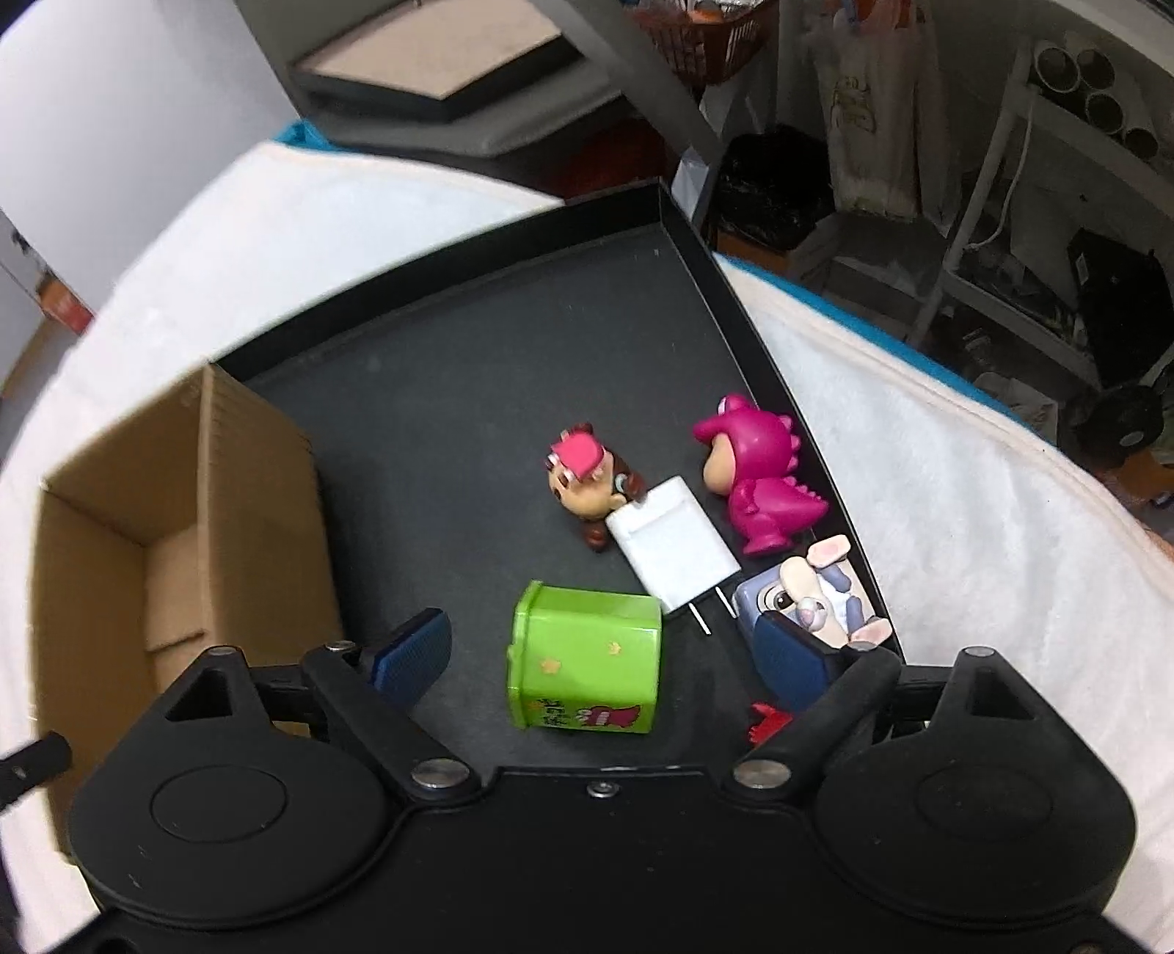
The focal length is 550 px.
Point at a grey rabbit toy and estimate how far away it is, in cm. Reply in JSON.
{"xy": [815, 595], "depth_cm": 17.7}
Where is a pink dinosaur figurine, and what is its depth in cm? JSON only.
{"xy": [760, 478], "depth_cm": 20.9}
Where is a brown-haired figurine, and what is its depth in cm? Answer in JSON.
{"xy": [584, 489], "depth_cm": 21.3}
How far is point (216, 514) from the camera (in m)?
0.155
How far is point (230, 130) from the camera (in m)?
1.019
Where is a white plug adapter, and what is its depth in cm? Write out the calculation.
Pixel: (676, 547)
Edges: (643, 497), (702, 593)
Size in the image = sqrt((702 - 643)^2 + (593 - 497)^2) = 113 px
Real size: about 4.5 cm
Distance = focal length * real size / size in the image = 550 * 4.5 / 113 = 21.9 cm
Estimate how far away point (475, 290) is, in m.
0.299
